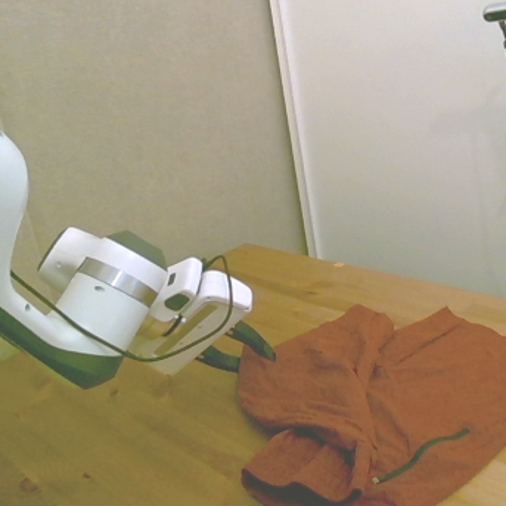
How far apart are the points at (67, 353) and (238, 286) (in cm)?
24.0
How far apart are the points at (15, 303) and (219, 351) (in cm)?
36.3
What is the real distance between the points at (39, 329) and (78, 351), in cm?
5.4
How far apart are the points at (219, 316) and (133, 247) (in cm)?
18.3
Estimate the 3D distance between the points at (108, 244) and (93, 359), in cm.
12.8
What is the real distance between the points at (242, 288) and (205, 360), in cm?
14.7
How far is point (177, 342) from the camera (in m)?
0.82
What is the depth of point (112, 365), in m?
0.64
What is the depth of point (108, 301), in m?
0.64
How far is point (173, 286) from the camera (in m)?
0.76
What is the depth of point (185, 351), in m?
0.83
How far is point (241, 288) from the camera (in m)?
0.80
